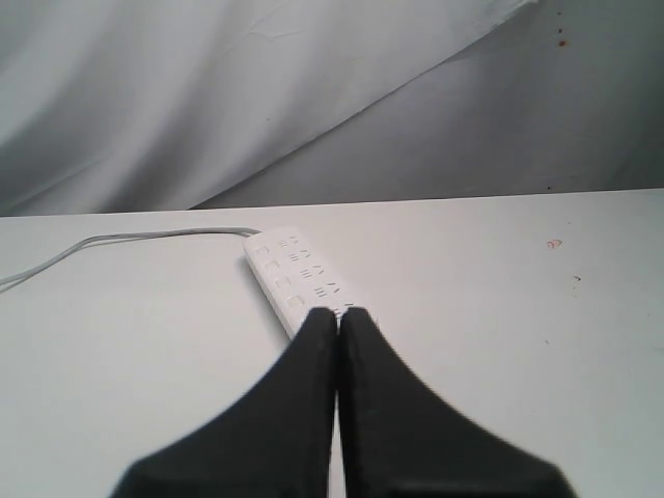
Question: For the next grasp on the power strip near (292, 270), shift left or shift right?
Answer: Left.

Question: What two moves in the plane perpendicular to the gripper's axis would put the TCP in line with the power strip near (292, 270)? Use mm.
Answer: Left 39 mm, down 153 mm.

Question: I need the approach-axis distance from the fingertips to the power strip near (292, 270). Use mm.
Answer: 383 mm.

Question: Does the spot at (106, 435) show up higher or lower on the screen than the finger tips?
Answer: Lower.

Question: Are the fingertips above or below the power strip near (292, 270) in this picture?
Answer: Below.

